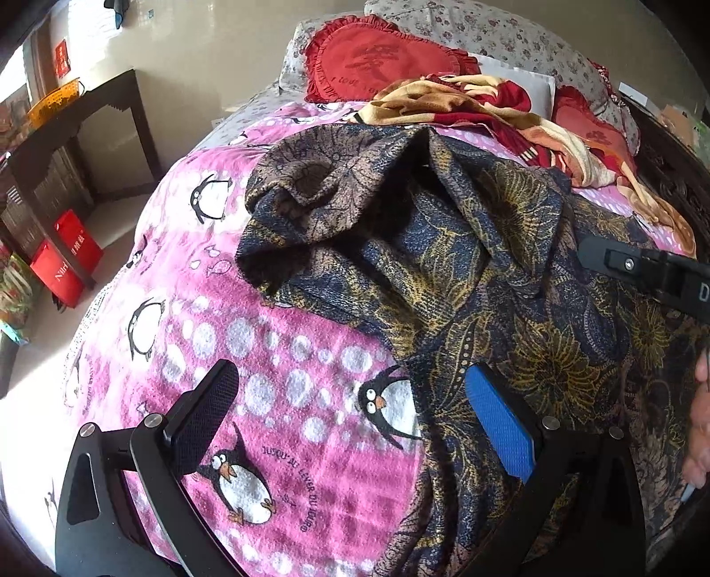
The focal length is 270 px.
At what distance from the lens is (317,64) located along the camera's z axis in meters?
0.524

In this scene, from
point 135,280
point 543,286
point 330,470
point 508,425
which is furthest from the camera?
point 135,280

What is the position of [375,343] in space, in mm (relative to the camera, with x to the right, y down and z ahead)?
(15, 33, 169)

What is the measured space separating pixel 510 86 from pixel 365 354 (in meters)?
0.380

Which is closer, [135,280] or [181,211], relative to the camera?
[135,280]

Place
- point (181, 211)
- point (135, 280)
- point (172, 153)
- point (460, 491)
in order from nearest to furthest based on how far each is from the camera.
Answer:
point (460, 491)
point (135, 280)
point (181, 211)
point (172, 153)

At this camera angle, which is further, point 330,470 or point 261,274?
point 261,274

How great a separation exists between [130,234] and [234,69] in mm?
957

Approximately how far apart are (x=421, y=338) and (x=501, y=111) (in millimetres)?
303

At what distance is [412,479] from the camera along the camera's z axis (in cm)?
12.8

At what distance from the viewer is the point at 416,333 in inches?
6.15

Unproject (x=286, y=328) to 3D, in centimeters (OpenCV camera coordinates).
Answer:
(-4.1, 2.3, 16.7)

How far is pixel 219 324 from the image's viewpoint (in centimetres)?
15.9

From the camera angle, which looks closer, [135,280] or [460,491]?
[460,491]

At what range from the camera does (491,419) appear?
3.21 inches

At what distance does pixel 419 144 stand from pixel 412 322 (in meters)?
0.106

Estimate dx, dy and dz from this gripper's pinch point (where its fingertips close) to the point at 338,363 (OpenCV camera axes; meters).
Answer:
(-0.007, 0.009, 0.031)

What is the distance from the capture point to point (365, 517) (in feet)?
0.377

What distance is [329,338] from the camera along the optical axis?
0.167m

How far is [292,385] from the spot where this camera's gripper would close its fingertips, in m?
0.047

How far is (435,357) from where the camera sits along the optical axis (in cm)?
15.2

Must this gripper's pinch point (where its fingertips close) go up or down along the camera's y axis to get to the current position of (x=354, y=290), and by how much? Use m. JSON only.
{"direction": "up", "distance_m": 0.035}

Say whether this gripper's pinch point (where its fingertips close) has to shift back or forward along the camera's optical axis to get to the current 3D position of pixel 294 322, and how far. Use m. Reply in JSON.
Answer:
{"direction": "forward", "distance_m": 0.038}

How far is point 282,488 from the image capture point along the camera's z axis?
0.119 metres

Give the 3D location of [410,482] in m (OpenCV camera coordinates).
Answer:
(0.034, 0.111, 0.127)

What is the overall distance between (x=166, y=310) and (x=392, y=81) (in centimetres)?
61.3

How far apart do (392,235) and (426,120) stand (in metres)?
0.168
